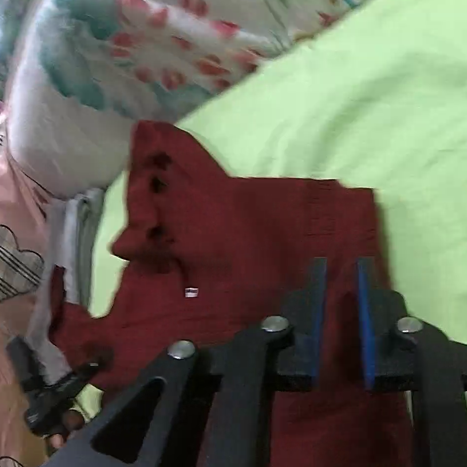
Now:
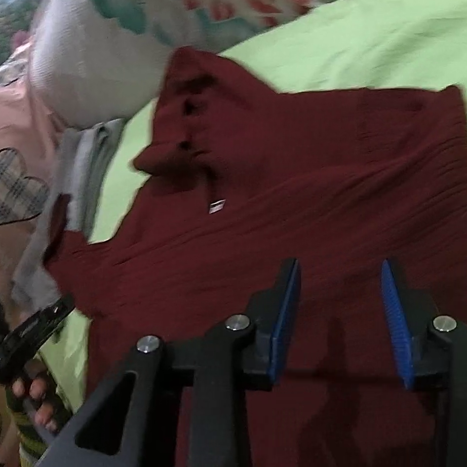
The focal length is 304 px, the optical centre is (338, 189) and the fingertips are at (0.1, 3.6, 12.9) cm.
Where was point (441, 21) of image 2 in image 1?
[382, 82]
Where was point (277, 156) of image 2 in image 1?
[236, 244]
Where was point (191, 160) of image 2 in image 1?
[162, 248]
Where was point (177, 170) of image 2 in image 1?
[151, 255]
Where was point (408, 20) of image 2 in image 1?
[346, 85]
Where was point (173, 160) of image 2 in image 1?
[146, 248]
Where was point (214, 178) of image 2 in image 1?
[184, 265]
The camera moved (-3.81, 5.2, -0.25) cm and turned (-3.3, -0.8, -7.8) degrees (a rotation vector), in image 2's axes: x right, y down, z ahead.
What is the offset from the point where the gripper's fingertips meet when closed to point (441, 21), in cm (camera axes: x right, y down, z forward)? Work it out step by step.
Match in image 1: (382, 82)
Lens distortion: too large to triangulate
Depth ≈ 22.6 cm
Right of the camera ≈ 9.0 cm
Down from the camera ≈ -14.6 cm
Offset = (right, down, depth) − fingertips = (9.0, -14.6, 22.6) − (0.1, 3.6, 12.9) = (8.9, -18.2, 9.7) cm
Would the fingertips close on that exact spot? no
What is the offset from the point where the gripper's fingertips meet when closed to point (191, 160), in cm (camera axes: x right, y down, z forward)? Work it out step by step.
Match in image 1: (162, 248)
Lens distortion: too large to triangulate
Depth ≈ 28.8 cm
Right of the camera ≈ -15.3 cm
Down from the camera ≈ -2.9 cm
Offset = (right, down, depth) − fingertips = (-15.3, -2.9, 28.8) − (0.1, 3.6, 12.9) = (-15.4, -6.5, 15.9) cm
Would the fingertips close on that exact spot? no
